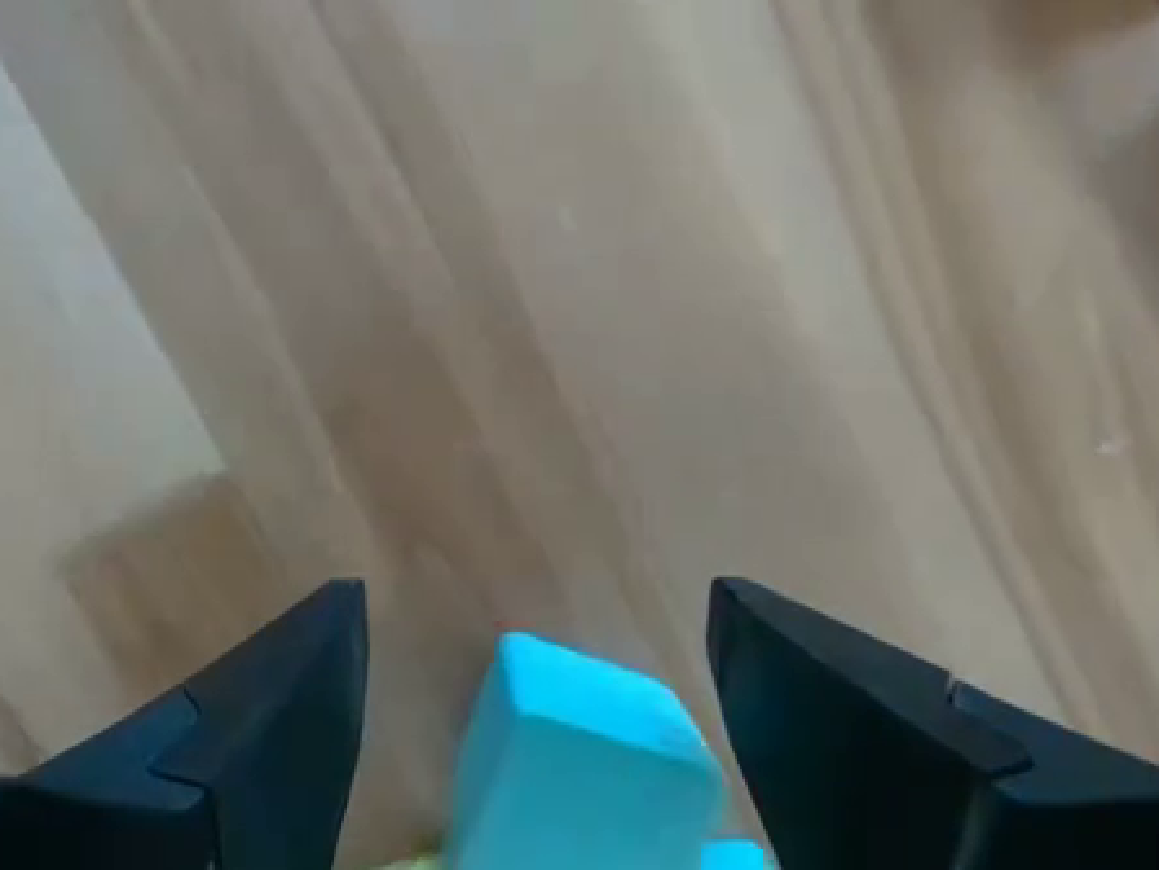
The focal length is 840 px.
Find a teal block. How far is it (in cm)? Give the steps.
Location: (588, 788)
Edge pixels: (459, 762), (701, 845)
Size in the image = √((701 - 459)² + (845 - 762)²) = 256 px
True size ≈ 3.4 cm
Distance from the camera = focal length · true size / size in the image = 840 · 3.4 / 256 = 11.2 cm
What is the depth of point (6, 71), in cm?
12.0
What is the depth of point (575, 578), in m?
0.131
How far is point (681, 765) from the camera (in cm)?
10.2
